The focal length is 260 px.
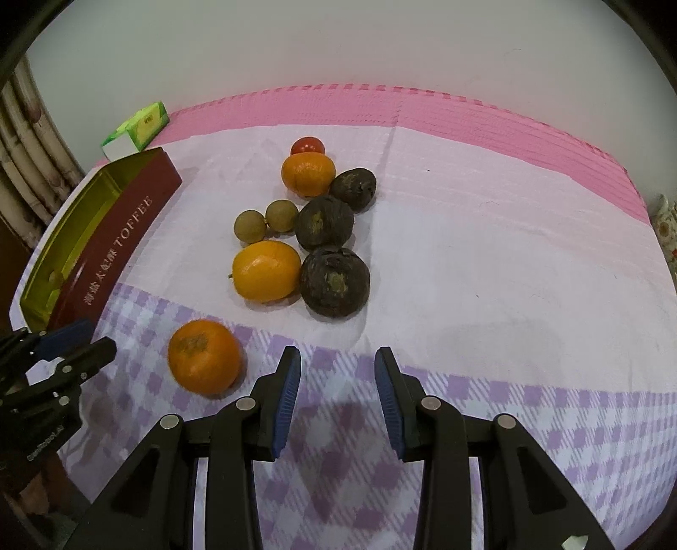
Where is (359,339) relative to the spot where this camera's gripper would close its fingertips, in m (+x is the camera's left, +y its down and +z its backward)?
(-0.011, -0.008, -0.010)

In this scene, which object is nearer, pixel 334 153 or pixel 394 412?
pixel 394 412

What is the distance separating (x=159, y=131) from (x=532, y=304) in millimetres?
638

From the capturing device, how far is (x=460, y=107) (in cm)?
27.5

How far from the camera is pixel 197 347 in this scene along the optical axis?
11.3cm

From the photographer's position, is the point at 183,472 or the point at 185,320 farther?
the point at 185,320

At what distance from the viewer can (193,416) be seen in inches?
4.87

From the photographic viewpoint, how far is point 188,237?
0.194 metres

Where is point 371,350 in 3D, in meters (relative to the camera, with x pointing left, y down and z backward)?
(-0.018, 0.034, -0.136)

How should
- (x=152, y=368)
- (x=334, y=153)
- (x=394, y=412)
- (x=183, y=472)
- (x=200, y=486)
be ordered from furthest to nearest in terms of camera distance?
1. (x=334, y=153)
2. (x=152, y=368)
3. (x=200, y=486)
4. (x=394, y=412)
5. (x=183, y=472)

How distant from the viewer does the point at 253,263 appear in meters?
0.136

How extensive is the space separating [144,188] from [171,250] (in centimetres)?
8.3

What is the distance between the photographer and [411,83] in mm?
304

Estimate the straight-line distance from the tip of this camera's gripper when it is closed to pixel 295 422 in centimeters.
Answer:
4.1

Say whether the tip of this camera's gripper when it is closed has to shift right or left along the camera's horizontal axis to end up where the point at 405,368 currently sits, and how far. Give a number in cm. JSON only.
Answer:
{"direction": "right", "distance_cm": 3.5}

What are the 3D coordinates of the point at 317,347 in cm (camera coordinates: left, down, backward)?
(1.1, 3.3, -14.0)

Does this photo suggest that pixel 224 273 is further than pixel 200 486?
Yes

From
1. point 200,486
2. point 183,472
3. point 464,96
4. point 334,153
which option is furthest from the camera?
point 464,96

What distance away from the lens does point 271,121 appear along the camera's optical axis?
0.286 metres

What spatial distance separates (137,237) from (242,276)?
163 millimetres

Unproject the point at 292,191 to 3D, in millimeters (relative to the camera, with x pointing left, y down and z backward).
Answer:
(35, -75, -191)

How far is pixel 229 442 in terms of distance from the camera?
57 millimetres

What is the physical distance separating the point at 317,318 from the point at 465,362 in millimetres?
88

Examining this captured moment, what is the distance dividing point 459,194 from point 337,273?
0.439ft

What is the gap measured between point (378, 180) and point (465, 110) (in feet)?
0.738

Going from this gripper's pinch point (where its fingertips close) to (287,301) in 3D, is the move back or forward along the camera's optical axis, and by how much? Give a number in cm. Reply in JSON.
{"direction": "forward", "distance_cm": 2.6}

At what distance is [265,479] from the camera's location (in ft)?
0.344
